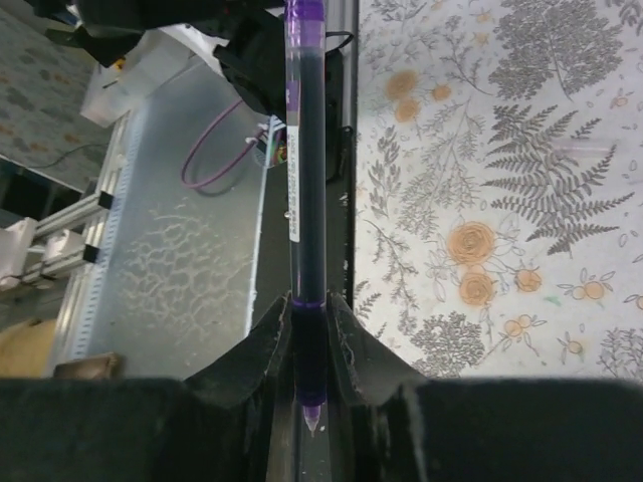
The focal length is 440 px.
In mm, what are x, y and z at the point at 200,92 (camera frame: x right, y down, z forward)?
(-211, -258, 753)

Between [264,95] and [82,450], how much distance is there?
445 millimetres

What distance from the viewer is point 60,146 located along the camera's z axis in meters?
2.08

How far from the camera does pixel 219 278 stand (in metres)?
0.54

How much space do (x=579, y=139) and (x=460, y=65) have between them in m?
0.16

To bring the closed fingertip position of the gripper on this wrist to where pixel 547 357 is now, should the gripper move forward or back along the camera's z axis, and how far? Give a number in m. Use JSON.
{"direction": "forward", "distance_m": 0.160}

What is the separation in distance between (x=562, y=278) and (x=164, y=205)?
0.56m

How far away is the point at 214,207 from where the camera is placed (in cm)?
60.1

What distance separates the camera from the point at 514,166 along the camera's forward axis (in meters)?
0.38

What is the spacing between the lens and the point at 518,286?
1.108ft

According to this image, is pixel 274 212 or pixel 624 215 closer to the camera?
pixel 624 215

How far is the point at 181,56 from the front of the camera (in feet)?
2.66

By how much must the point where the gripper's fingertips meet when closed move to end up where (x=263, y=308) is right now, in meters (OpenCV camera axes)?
(-0.060, 0.054, 0.326)

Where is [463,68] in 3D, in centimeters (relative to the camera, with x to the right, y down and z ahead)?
(14.6, -17.7, 44.8)

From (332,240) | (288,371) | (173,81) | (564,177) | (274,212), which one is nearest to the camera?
(288,371)

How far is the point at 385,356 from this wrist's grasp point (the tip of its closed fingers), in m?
0.06

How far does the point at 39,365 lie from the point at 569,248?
0.90 meters

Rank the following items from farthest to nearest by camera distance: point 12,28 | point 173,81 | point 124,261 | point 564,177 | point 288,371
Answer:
1. point 12,28
2. point 173,81
3. point 124,261
4. point 564,177
5. point 288,371

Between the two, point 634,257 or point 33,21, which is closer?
point 634,257

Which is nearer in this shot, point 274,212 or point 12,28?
point 274,212

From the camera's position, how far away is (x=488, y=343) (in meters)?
0.34

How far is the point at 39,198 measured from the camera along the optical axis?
8.523ft

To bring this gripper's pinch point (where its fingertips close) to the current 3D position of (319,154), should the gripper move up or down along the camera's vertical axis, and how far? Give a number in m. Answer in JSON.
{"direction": "up", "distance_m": 0.042}

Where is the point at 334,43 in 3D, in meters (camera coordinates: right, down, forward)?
(0.016, -0.262, 0.579)

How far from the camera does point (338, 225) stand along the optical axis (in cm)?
46.3

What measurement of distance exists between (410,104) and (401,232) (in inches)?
5.92

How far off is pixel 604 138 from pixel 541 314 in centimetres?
14.9
